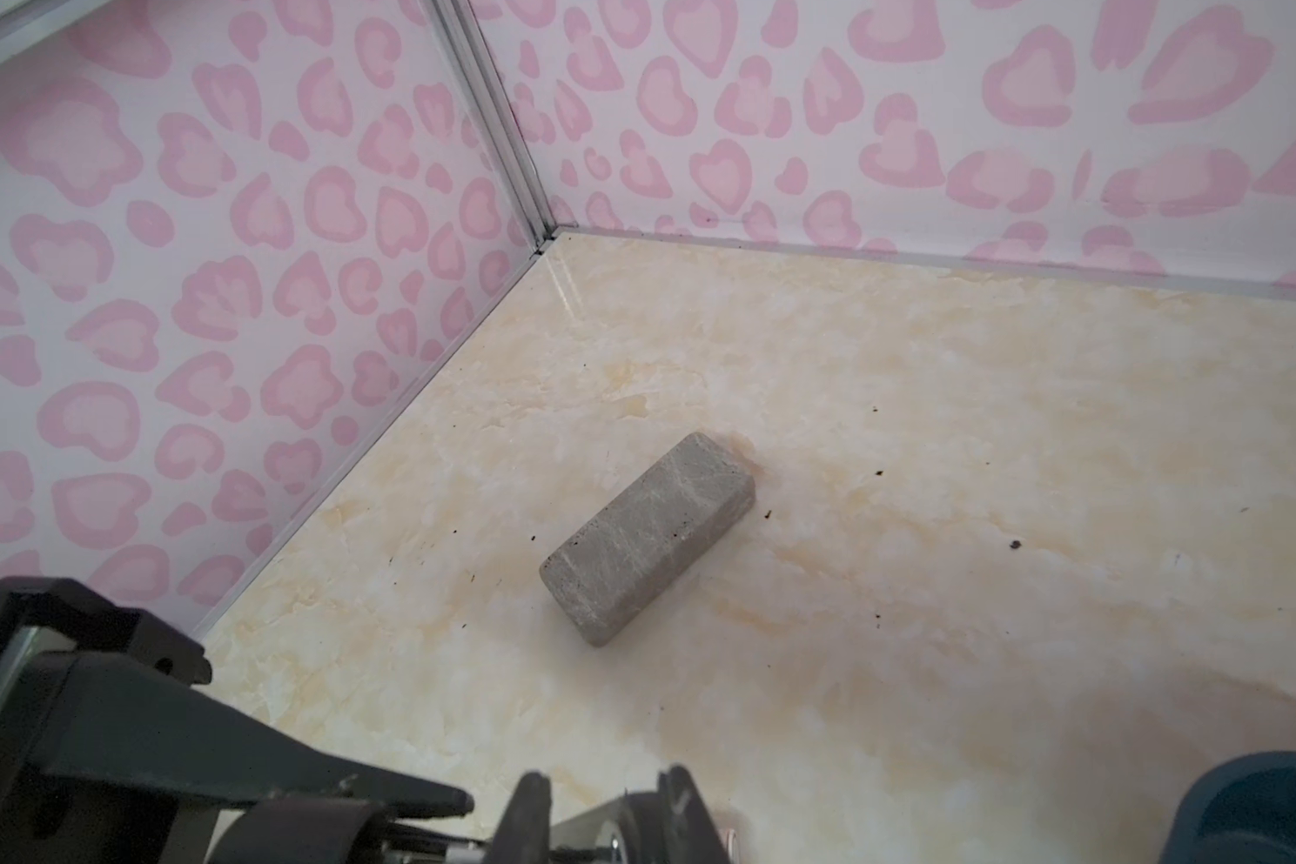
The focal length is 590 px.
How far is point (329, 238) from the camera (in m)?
0.636
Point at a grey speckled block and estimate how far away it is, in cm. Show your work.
Location: (641, 541)
Edges: (564, 611), (733, 457)
Span in pixels = sqrt((733 - 564)^2 + (611 - 457)^2) = 229 px
True span: about 15.7 cm
Distance from the camera = focal length * true span / span in pixels = 590 * 15.7 / 229 = 40.4 cm
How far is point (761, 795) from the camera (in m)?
0.326
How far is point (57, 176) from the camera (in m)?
0.466
